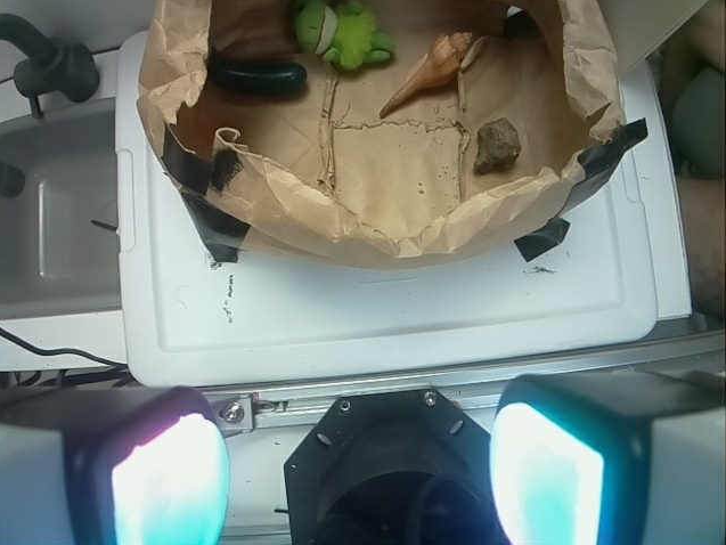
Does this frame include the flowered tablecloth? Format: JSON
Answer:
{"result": false}
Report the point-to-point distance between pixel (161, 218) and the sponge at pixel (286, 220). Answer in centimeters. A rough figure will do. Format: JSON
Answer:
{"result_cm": null}
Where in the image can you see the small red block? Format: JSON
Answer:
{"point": null}
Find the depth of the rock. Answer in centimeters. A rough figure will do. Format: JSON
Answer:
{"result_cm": 27}
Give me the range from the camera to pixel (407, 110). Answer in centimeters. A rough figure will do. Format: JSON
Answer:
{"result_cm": 30}
